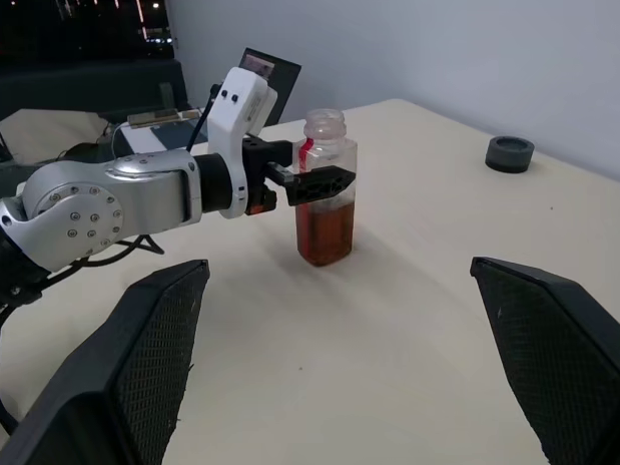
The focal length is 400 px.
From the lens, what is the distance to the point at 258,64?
4.106 ft

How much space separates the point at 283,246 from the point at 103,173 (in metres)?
0.23

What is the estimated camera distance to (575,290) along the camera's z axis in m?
0.07

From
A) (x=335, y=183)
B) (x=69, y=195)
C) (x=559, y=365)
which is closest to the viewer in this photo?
(x=559, y=365)

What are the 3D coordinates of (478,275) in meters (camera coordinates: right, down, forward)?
(0.042, 0.011, 0.099)

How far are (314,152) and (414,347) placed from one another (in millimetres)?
193

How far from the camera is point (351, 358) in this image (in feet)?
1.11

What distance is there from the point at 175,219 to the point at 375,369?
204mm

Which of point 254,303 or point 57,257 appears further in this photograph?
point 254,303

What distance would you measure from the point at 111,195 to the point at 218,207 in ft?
0.30

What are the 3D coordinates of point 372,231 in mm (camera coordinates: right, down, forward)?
(77, -1, 490)

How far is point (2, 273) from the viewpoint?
25.4cm

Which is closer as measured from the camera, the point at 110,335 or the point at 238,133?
the point at 110,335

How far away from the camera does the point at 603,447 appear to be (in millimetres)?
64

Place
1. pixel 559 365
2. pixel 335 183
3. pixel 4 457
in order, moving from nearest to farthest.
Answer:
pixel 4 457 < pixel 559 365 < pixel 335 183

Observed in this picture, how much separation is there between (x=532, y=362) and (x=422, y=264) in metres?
0.37

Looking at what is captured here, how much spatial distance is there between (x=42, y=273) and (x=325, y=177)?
0.23 m

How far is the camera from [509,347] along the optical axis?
0.286 feet

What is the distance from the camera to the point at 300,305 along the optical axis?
38.9 centimetres

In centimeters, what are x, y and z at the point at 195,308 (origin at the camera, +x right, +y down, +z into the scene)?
(-2.7, 1.8, 9.2)

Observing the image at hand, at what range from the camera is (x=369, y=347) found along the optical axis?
0.35m

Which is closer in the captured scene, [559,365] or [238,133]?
[559,365]

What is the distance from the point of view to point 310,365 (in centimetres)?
33.2
